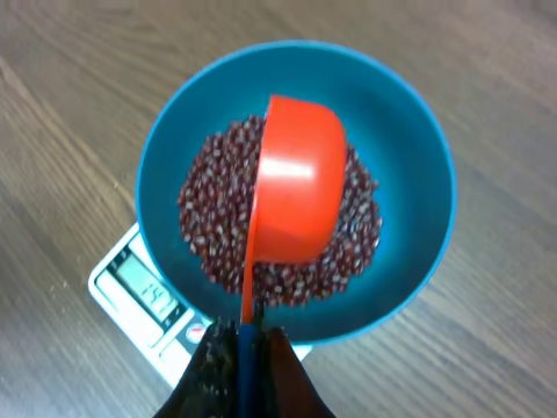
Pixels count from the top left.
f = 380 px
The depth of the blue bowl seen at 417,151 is twenty-two centimetres.
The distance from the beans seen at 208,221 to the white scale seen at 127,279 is nine centimetres.
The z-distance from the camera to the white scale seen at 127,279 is twenty-seven centimetres.
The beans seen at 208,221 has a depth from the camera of twenty-four centimetres.
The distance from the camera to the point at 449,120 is thirty-two centimetres.
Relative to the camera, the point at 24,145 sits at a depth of thirty-two centimetres.
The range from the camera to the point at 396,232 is twenty-four centimetres.
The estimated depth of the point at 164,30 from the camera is thirty-five centimetres.
